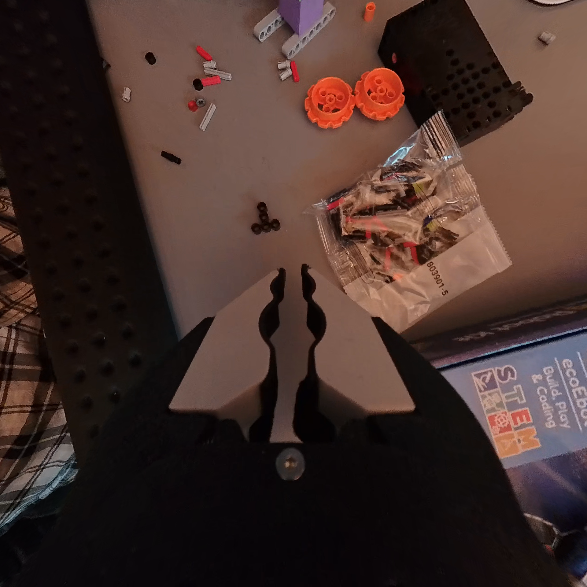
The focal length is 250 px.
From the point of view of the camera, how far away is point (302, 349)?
0.663ft

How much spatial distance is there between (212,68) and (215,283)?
18.4 centimetres

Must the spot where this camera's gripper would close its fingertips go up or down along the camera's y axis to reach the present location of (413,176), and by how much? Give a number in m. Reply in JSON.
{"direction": "up", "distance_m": 0.075}

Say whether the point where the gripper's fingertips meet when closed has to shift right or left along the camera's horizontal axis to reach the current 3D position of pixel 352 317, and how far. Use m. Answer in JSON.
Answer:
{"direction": "right", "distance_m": 0.022}

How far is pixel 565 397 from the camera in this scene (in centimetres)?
13.6

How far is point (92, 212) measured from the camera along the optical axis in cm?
19.0

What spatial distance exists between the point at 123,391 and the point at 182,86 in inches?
10.12

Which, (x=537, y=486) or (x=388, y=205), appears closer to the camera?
(x=537, y=486)

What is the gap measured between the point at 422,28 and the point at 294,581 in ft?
0.970

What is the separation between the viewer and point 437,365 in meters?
0.141

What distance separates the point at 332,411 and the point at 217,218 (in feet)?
0.609

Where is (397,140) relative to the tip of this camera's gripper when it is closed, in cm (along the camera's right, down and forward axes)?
(8.6, -11.3, 5.3)

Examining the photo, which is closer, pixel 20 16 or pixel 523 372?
pixel 523 372

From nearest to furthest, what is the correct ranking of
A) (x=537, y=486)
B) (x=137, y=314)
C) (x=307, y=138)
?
(x=537, y=486) < (x=137, y=314) < (x=307, y=138)

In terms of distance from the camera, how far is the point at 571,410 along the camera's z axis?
0.445 feet

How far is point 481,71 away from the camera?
18.2 centimetres

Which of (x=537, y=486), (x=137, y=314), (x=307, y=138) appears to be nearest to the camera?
(x=537, y=486)

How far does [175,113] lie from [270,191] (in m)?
0.108

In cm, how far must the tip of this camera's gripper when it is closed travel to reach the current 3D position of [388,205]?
10.2

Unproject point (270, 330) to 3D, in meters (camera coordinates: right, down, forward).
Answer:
(-0.010, 0.016, 0.103)

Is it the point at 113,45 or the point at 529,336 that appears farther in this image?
the point at 113,45

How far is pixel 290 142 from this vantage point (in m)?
0.209

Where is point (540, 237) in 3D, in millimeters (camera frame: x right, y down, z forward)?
(198, -45, 197)

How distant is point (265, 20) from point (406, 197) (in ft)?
0.621

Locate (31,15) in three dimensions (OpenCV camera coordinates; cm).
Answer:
(-21.1, -22.3, 19.8)

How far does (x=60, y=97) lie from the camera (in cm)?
19.4

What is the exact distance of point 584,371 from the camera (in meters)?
0.137
